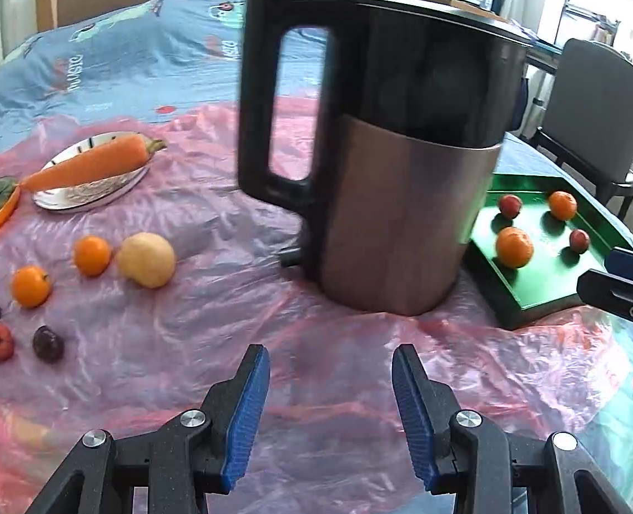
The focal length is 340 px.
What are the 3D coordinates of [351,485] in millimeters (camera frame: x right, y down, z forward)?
(20, 140, 174)

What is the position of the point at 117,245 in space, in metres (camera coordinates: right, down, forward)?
(-0.199, -0.012, 0.300)

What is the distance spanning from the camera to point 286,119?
53.9 cm

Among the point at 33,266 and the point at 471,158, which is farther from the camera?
the point at 33,266

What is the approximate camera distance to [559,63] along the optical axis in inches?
33.81

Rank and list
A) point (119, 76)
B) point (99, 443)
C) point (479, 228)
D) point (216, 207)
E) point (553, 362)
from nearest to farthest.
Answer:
1. point (99, 443)
2. point (553, 362)
3. point (216, 207)
4. point (479, 228)
5. point (119, 76)

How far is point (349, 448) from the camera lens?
190 millimetres

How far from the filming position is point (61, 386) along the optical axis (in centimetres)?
19.6

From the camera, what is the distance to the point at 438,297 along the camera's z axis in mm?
285

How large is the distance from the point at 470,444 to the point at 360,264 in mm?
196

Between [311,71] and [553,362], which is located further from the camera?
[311,71]

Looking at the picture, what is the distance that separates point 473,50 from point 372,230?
0.14m

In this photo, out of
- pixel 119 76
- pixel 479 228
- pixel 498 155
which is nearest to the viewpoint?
pixel 498 155

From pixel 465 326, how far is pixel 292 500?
0.19 meters

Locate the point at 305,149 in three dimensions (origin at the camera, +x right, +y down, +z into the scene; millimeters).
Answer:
(-16, -146, 445)

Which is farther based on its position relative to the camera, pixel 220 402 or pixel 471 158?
pixel 471 158

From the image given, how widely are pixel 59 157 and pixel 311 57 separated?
901 mm

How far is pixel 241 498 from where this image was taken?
162 millimetres

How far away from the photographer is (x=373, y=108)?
184 millimetres

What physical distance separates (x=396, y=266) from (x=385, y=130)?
0.10 meters

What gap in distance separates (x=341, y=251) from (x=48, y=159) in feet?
1.71

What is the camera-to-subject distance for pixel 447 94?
6.34 inches

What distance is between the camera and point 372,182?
0.21m
